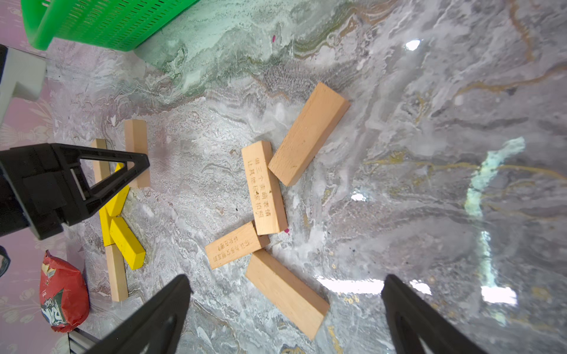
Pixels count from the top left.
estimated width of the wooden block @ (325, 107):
2.7 centimeters
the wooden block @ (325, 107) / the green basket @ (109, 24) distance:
27.2 centimeters
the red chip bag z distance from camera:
41.9 centimeters
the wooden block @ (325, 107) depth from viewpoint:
14.1 centimeters
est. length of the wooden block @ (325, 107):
7.3 centimeters
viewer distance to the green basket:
22.8 centimeters
